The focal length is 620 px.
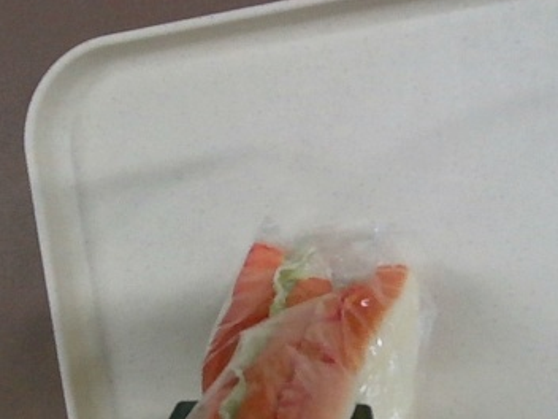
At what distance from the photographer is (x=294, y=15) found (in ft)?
0.678

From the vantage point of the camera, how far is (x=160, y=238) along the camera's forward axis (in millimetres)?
215

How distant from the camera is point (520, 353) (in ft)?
0.635

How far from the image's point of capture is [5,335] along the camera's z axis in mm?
231

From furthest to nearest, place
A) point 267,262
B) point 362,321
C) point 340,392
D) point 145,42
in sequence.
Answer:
1. point 145,42
2. point 267,262
3. point 362,321
4. point 340,392

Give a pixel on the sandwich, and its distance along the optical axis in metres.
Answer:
[294,388], 0.134 metres

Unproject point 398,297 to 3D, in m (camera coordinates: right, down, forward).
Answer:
(0.035, 0.026, 0.178)

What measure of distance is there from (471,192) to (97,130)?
0.423ft

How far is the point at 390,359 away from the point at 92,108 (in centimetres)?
13.2

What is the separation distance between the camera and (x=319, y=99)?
0.676 ft

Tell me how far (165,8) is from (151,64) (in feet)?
0.070

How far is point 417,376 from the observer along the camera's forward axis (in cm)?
19.9

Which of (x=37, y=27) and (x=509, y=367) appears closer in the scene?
(x=509, y=367)

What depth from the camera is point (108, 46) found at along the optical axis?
0.701ft

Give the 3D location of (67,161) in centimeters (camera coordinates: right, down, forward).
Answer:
(-7.3, -1.7, 22.0)

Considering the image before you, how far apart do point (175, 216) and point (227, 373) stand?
84 millimetres

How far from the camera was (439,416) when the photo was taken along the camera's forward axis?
19.8 cm

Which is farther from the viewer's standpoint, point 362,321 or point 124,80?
point 124,80
